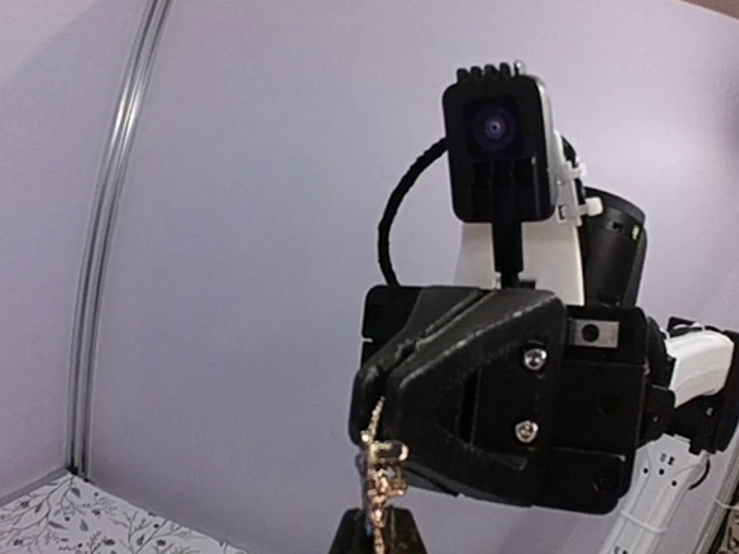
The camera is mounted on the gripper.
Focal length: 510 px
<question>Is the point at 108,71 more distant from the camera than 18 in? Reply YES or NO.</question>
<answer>YES.</answer>
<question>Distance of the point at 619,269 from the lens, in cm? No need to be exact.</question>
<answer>22 cm.</answer>
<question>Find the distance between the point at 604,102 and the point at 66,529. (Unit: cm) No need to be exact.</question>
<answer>94 cm.</answer>
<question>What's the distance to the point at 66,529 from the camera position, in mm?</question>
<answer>554 mm.</answer>
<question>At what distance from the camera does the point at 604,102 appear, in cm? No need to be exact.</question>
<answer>62 cm.</answer>
